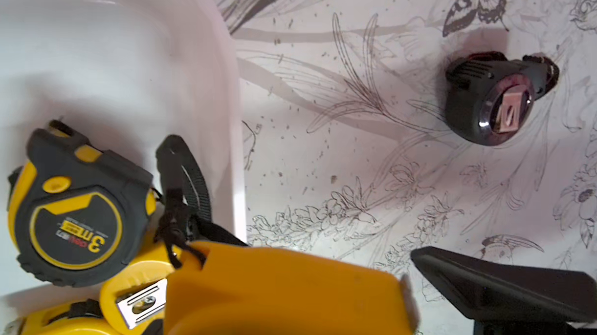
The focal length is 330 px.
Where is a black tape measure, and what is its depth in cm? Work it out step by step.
Location: (83, 204)
Edge pixels: (37, 277), (108, 151)
Apparent size = √((108 - 37)² + (277 - 151)²) = 145 px
Actual size ≈ 6.5 cm
Distance = focal length × actual size / apparent size = 330 × 6.5 / 145 = 14.8 cm
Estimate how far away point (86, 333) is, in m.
0.182
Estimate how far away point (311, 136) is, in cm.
22.2
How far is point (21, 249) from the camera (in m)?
0.149
